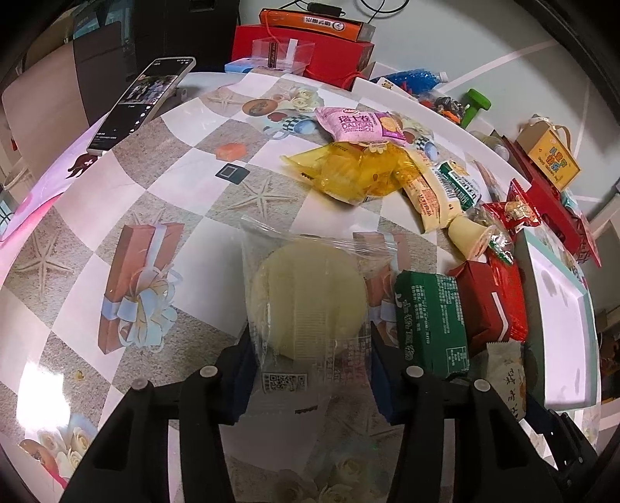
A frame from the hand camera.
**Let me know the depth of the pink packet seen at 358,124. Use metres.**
It's roughly 0.208m from the lens.

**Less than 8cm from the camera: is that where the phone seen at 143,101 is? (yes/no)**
no

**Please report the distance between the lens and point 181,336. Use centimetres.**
It's roughly 11.9cm from the lens.

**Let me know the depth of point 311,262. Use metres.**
I'd say 0.107m.

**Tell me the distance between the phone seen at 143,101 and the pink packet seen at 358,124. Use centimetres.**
24.4cm or so.

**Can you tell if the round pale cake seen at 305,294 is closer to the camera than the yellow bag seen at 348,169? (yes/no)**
yes

